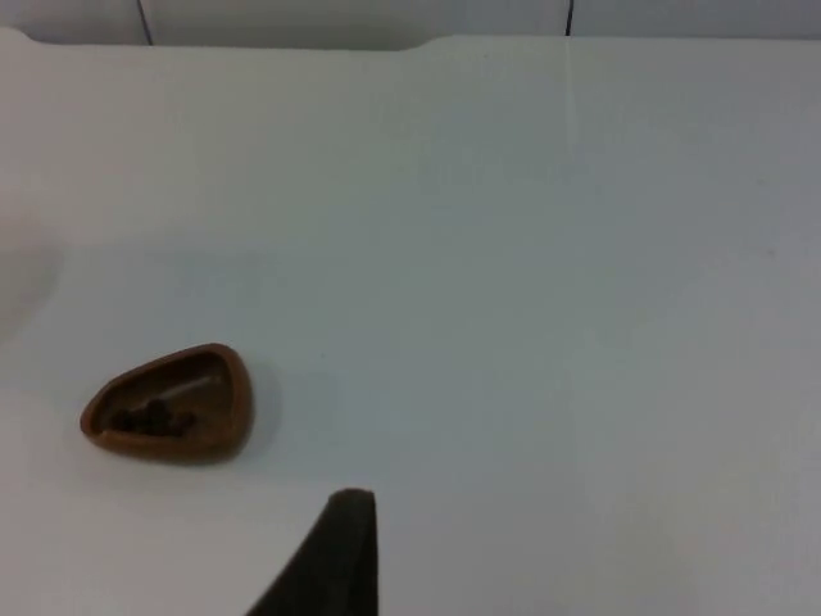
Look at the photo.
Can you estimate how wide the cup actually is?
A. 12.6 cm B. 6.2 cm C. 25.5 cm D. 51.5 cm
B
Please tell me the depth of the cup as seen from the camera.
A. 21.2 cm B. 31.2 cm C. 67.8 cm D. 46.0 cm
D
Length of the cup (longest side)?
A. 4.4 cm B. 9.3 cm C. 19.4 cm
B
